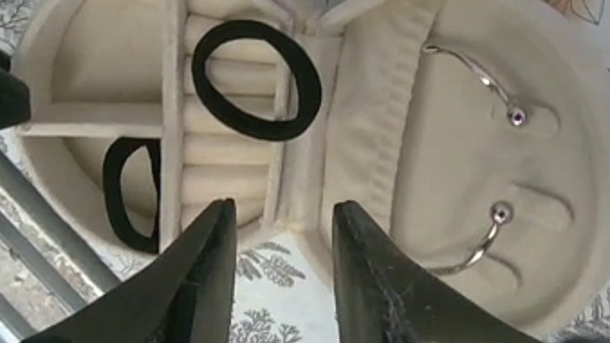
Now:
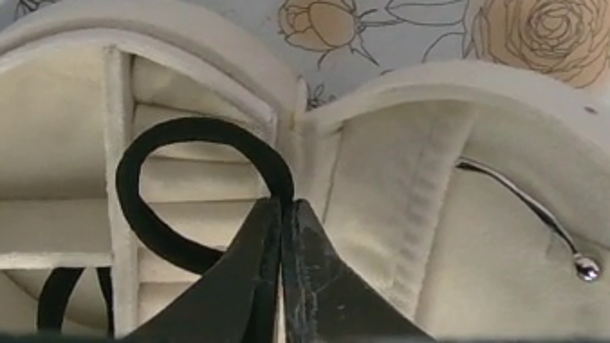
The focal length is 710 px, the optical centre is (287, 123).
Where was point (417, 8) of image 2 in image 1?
out of view
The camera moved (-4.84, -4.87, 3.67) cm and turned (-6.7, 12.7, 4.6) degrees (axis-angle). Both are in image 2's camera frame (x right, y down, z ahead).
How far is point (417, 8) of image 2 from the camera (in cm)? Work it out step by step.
In image 1: out of view, so can't triangulate
Depth ≈ 17.3 cm
